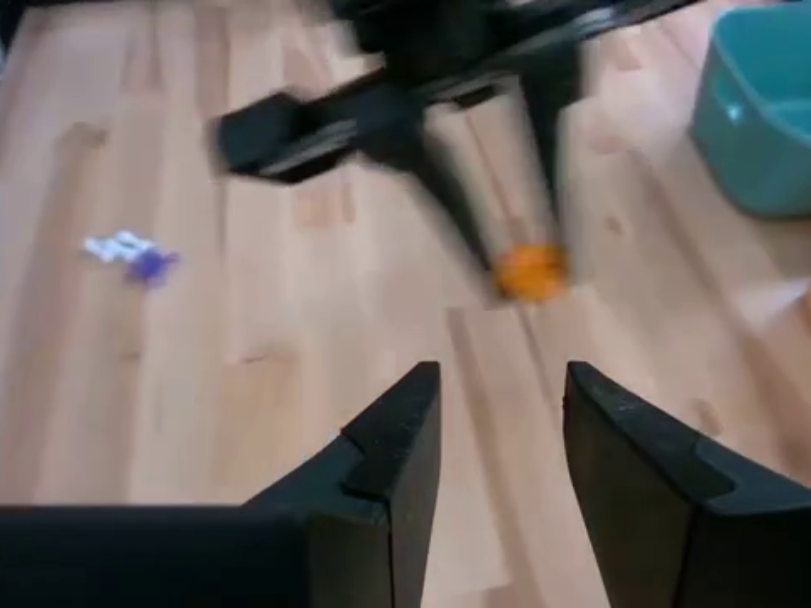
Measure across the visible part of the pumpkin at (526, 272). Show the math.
Actual size ≈ 2.6 cm
Opposite edges: (494, 272), (565, 272)
Size in the image = 565 − 494 = 71 px
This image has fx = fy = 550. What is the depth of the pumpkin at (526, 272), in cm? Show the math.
Depth = focal length × actual size / size in the image = 550 × 2.6 / 71 = 20.1 cm
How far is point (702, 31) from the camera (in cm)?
51.4
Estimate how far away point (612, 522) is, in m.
0.082
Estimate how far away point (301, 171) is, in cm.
23.4
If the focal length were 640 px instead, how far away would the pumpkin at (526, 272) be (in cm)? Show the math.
Depth = focal length × actual size / size in the image = 640 × 2.6 / 71 = 23.4 cm
